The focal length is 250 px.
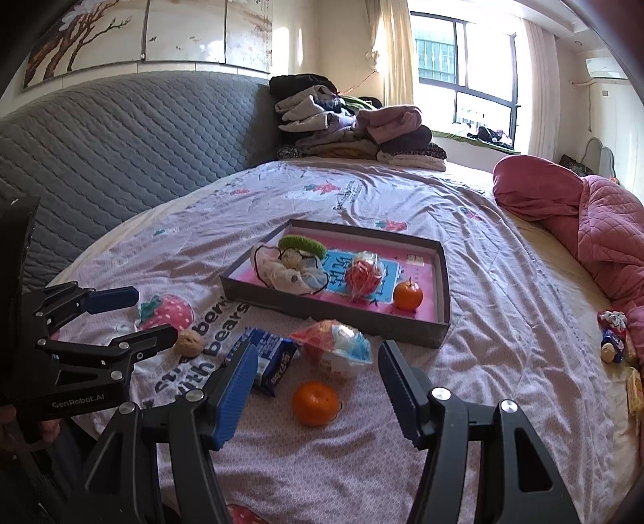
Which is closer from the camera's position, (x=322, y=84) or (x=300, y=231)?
(x=300, y=231)

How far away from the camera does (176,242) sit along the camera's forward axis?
0.47 m

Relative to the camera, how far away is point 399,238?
1.431 feet

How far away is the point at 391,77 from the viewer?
6.006ft

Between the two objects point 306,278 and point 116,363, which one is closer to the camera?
point 116,363

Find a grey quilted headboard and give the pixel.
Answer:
[121,137]

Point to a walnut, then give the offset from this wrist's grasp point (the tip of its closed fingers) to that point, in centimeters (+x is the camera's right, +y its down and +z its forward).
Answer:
(190, 343), offset (-14.6, 3.2, 11.5)

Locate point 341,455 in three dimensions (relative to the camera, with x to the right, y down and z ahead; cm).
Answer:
(1.9, 14.5, 17.0)

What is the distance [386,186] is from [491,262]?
0.46 m

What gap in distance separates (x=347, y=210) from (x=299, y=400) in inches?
19.43

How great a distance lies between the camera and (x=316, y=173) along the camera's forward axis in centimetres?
88.0

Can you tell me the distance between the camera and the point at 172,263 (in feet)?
1.33

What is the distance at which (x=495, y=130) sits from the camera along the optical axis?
2.18 metres

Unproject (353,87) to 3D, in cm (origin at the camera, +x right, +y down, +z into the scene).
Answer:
(37.7, -213.3, 208.0)

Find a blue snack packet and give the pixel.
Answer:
[269, 359]

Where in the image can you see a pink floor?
(335, 296)

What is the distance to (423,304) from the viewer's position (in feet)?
1.02

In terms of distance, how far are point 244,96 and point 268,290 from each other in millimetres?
1307

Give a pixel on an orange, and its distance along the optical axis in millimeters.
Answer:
(315, 403), 186 millimeters

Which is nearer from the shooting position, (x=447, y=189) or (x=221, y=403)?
(x=221, y=403)

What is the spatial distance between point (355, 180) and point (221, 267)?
0.59m

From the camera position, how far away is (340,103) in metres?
1.31
